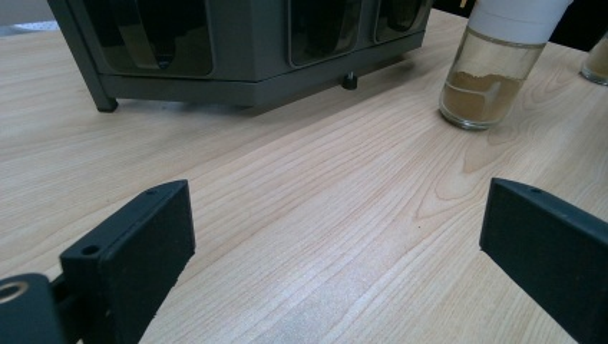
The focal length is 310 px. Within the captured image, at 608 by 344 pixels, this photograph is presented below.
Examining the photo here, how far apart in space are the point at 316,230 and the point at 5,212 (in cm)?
17.4

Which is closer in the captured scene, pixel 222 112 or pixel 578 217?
pixel 578 217

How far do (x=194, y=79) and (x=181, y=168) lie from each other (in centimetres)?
7.8

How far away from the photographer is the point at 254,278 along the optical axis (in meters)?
0.15

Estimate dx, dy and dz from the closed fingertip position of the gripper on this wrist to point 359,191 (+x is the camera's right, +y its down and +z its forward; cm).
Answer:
(2.6, 0.5, 8.5)

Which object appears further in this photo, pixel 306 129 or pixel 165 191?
pixel 306 129

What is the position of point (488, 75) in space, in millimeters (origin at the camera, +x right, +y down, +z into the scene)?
(144, -76, 241)

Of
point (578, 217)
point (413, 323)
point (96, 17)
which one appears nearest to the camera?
point (578, 217)

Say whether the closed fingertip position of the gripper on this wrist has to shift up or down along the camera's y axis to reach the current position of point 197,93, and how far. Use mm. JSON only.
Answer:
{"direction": "up", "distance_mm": 70}

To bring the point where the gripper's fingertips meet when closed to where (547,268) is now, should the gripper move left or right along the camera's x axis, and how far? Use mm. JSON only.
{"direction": "right", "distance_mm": 49}

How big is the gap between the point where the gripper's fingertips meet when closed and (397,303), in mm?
68

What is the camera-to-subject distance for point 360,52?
0.996ft

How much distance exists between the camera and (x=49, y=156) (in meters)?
0.21

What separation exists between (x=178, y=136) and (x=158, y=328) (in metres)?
0.14

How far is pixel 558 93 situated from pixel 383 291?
33.4 cm

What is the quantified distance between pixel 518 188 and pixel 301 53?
0.20 m

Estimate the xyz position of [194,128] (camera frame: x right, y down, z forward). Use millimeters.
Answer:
(-87, -35, 246)

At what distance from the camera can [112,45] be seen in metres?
0.22

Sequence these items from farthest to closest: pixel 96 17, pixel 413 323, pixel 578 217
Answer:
pixel 96 17 → pixel 413 323 → pixel 578 217

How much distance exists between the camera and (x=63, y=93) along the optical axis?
0.914 ft

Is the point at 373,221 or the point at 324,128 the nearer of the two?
the point at 373,221

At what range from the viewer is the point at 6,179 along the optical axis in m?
0.19

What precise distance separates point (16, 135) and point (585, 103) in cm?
51.2

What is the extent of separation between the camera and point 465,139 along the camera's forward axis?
25.3 cm

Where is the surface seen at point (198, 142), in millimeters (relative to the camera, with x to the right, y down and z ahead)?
(-79, -22, 232)

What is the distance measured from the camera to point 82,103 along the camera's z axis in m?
0.27

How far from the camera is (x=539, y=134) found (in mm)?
266
